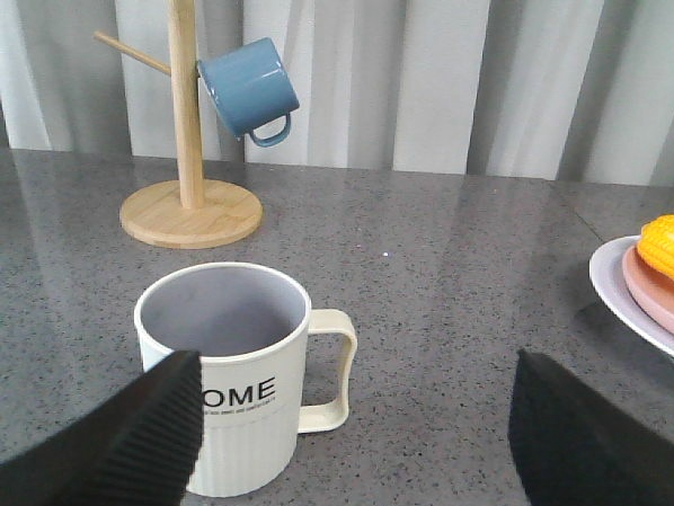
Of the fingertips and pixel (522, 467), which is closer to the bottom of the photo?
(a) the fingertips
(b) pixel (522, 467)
b
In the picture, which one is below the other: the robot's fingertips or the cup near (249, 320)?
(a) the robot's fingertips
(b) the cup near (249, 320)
a
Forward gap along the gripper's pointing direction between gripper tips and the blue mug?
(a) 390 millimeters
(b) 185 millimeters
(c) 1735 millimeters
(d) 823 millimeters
a
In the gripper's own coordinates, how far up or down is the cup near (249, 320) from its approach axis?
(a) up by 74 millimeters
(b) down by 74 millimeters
b
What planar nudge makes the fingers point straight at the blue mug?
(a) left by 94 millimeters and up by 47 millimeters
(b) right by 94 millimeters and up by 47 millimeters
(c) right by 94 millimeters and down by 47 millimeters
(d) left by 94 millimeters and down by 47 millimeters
a
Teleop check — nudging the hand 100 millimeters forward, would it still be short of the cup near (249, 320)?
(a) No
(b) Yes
b
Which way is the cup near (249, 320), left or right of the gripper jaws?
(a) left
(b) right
a
